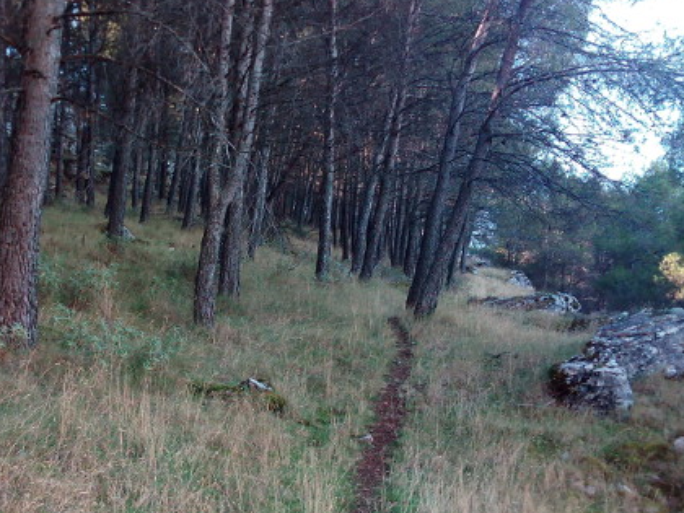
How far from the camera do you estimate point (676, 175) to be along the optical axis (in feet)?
62.9

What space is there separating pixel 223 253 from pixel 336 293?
4.13 metres

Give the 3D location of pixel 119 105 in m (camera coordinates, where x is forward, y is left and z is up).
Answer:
(16.25, 5.33, 3.62)

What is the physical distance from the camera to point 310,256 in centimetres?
2796

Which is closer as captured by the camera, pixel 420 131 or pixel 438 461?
pixel 438 461

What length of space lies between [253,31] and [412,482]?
8628mm

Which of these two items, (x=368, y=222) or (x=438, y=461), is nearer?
(x=438, y=461)

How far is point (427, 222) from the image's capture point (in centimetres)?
1643

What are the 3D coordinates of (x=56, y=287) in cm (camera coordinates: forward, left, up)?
(1087, 468, -50)

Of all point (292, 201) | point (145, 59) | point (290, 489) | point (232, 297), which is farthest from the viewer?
point (292, 201)

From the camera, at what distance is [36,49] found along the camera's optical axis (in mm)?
7636

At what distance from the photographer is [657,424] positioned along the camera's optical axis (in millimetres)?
8111

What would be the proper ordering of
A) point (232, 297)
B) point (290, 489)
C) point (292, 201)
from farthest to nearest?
point (292, 201) → point (232, 297) → point (290, 489)

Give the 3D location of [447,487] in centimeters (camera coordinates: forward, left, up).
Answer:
(578, -82, -187)

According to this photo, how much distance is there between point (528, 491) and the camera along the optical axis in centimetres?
566

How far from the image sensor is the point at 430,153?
23.6 metres

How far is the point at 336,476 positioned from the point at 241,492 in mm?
968

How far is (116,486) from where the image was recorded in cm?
479

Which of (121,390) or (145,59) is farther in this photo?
(145,59)

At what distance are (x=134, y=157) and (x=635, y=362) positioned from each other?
19.8 meters

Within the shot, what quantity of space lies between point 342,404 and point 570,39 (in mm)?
9774

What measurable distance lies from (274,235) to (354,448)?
29.8 feet

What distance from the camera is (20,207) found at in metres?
7.67
